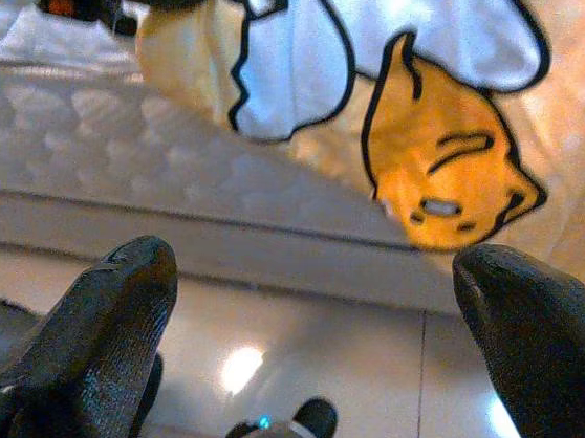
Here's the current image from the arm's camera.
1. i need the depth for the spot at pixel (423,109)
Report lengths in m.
0.28 m
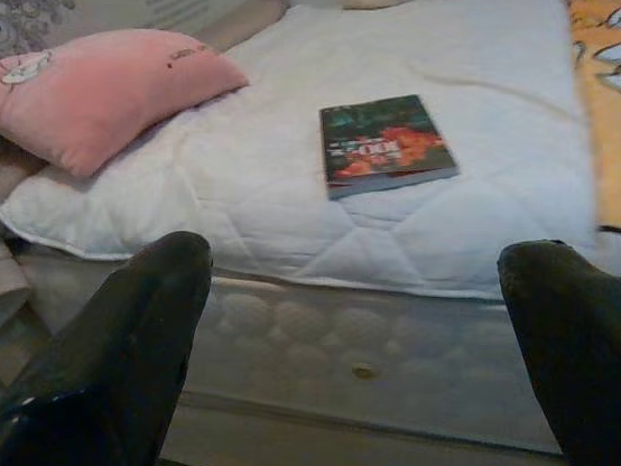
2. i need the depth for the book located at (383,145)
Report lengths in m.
0.54 m
